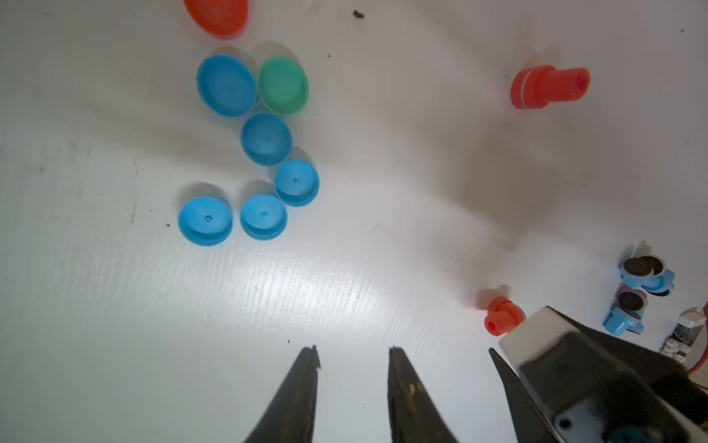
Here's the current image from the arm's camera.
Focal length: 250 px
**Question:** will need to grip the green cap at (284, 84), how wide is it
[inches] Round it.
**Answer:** I'd put it at 1 in.

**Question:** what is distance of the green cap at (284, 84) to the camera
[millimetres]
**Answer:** That's 129 mm.

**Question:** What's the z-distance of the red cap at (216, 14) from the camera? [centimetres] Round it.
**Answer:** Its depth is about 11 cm.

